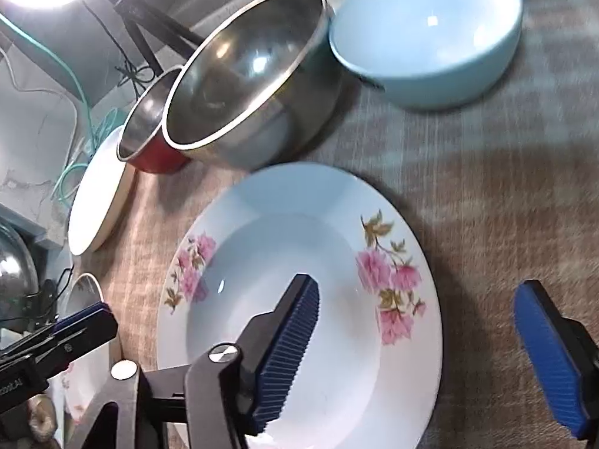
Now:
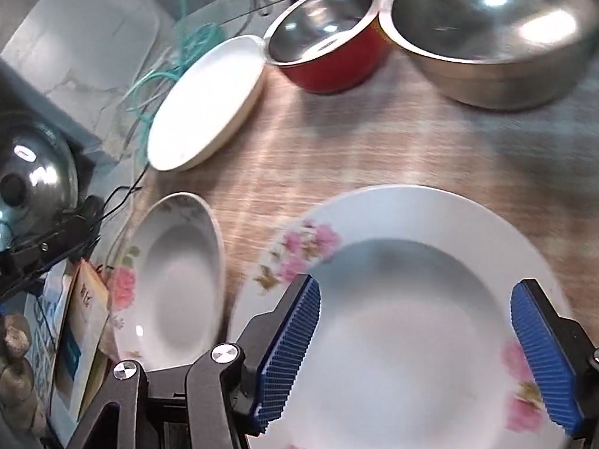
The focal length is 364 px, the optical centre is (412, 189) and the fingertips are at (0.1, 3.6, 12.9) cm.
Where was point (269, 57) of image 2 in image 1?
[119, 154]
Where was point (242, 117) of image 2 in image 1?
[120, 202]
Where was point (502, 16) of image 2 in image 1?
[268, 74]
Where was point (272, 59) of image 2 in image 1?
[120, 155]
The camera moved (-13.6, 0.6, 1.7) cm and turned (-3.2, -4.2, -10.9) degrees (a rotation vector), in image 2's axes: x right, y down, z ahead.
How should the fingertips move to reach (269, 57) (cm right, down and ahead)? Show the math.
Same point in image 1: (119, 154)
Lens distortion: too large to triangulate
Estimated depth: about 26.7 cm
Right of the camera: about -11.7 cm
Down from the camera: about -10.8 cm
From the fingertips = (right, down, depth) - fingertips = (-11.7, -10.8, 26.7) - (0.1, 3.6, 12.9) = (-11.8, -14.4, 13.8) cm
Between the fingers? no
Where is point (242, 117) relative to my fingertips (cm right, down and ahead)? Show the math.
Same point in image 1: (120, 202)
Lens distortion: too large to triangulate
Estimated depth: about 30.8 cm
Right of the camera: about -15.8 cm
Down from the camera: about -6.8 cm
From the fingertips = (right, down, depth) - fingertips = (-15.8, -6.8, 30.8) - (0.1, 3.6, 12.9) = (-15.9, -10.4, 17.9) cm
Between the fingers? no
